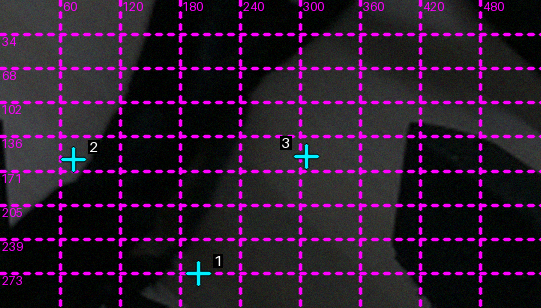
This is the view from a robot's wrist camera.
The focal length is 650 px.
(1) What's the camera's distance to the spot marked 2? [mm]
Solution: 149 millimeters or so.
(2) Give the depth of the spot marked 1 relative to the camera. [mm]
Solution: 148 millimeters.
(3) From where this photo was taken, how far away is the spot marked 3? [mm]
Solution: 150 millimeters, roughly.
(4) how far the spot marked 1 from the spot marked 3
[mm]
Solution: It comes to 36 millimeters.
